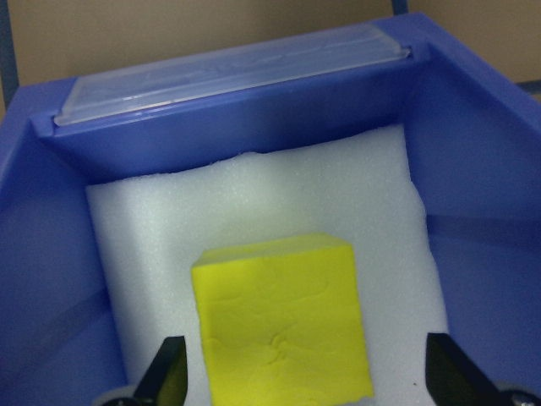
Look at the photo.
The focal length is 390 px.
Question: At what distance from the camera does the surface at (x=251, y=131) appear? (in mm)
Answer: That's 193mm.

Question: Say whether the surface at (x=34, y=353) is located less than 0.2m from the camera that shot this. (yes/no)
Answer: Yes.

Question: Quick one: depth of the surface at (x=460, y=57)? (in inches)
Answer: Estimated at 6.3in.

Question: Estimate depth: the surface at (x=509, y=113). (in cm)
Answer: About 13.7cm.

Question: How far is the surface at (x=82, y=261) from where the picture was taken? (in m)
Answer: It's 0.180m away.

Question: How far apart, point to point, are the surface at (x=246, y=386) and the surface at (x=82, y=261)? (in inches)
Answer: It's about 3.7in.

